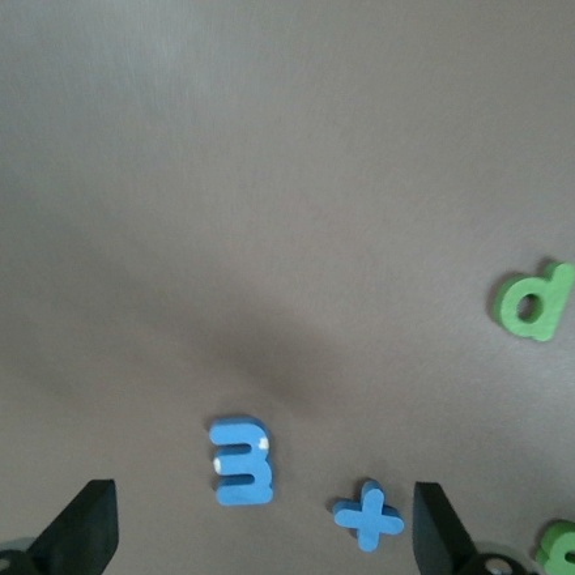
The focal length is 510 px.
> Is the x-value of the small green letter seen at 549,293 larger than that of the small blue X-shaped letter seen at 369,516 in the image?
yes
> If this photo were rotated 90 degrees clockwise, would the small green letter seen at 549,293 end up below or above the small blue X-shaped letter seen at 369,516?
below
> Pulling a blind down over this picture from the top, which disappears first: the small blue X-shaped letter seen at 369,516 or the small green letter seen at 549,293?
the small green letter
